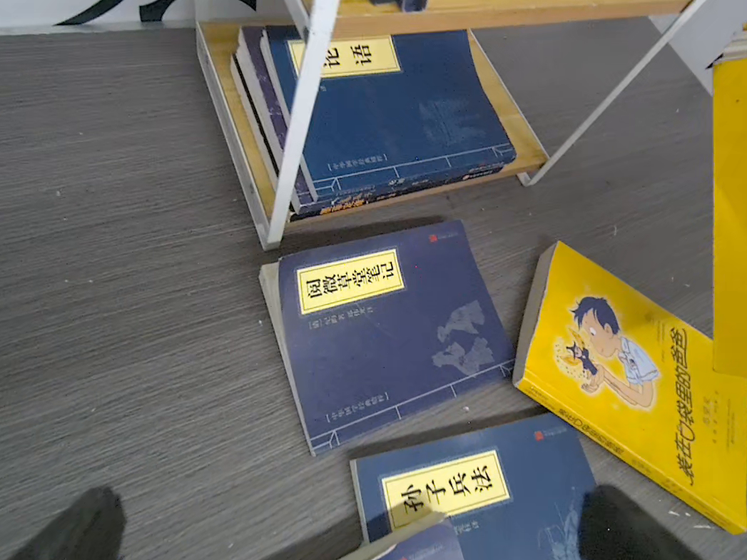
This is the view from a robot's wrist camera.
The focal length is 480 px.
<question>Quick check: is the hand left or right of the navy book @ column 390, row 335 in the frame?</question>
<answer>left</answer>
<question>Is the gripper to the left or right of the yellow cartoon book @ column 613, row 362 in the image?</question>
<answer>left</answer>
